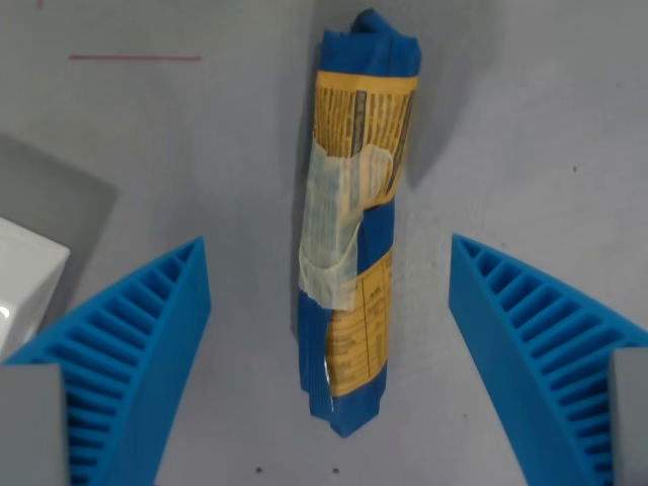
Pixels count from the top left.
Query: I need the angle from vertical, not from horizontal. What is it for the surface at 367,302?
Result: 42 degrees
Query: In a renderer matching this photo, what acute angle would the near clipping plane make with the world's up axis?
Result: 66 degrees
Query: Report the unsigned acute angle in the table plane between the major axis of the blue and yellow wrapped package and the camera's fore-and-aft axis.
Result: 3 degrees
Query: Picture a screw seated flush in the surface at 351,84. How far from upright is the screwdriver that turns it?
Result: 42 degrees
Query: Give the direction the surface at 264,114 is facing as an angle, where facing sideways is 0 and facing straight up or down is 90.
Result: 90 degrees
